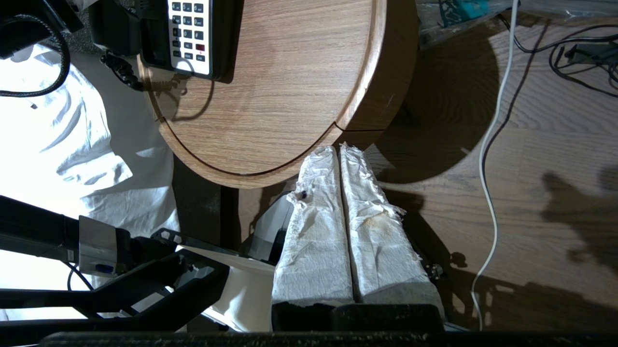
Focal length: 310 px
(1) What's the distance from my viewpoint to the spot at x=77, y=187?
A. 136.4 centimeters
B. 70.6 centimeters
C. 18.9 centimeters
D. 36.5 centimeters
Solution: B
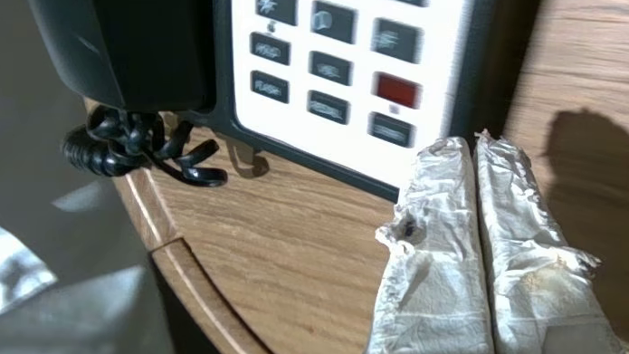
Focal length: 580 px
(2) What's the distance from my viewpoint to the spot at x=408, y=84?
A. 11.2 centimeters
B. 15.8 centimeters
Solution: B
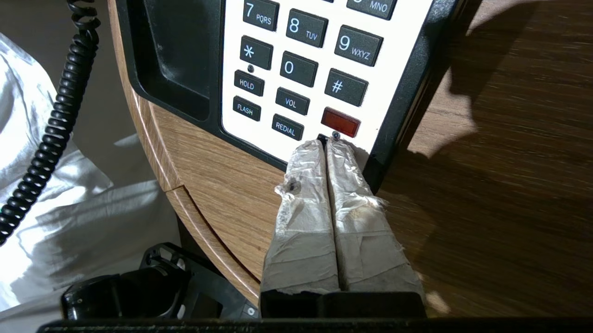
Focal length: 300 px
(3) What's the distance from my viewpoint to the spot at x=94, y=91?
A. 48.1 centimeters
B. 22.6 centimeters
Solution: A
